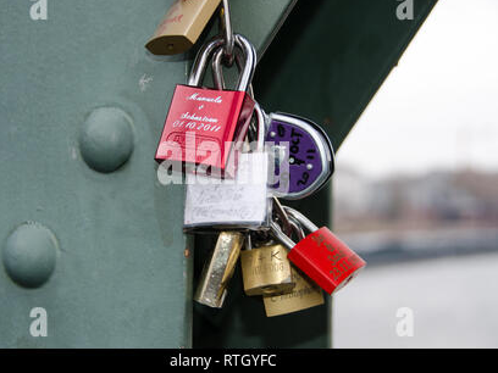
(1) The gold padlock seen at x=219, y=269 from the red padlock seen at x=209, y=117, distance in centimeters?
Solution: 8.1 cm
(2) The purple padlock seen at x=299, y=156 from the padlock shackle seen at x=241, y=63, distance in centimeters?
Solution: 5.5 cm
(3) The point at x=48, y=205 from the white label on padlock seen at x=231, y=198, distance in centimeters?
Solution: 9.2 cm
